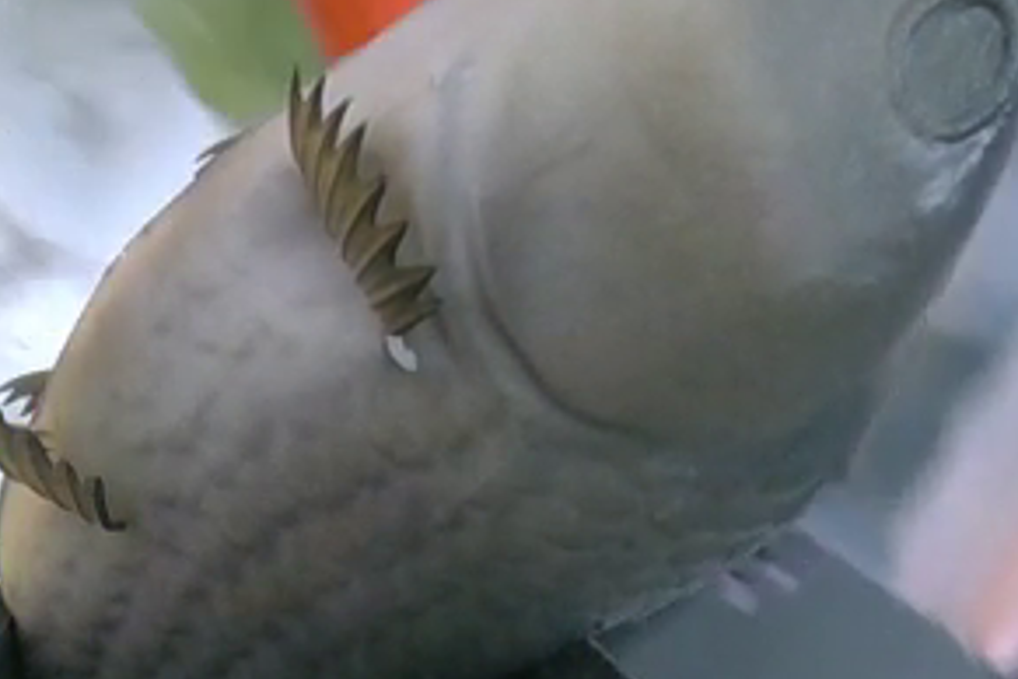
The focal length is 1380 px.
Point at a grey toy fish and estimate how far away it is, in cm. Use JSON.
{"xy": [509, 334], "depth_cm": 10.6}
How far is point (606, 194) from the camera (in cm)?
10.1
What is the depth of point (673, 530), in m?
0.11
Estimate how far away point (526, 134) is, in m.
0.10
